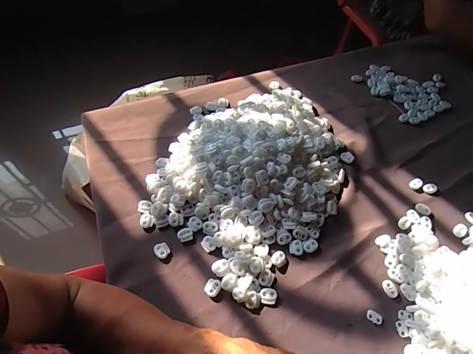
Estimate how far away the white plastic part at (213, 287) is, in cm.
39.9
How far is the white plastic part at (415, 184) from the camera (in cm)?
49.3
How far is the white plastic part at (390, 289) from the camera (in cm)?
40.6
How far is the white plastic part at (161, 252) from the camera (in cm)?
42.2
